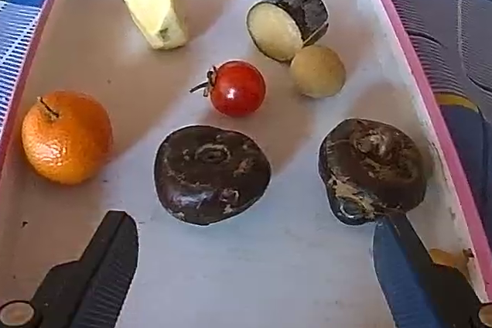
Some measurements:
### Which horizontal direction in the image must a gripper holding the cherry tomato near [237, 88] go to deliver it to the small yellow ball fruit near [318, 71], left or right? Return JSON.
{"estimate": "right"}

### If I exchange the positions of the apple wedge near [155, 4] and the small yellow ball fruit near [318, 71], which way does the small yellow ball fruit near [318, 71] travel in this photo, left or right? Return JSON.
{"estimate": "left"}

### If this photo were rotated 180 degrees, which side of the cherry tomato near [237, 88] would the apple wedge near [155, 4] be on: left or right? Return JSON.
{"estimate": "right"}

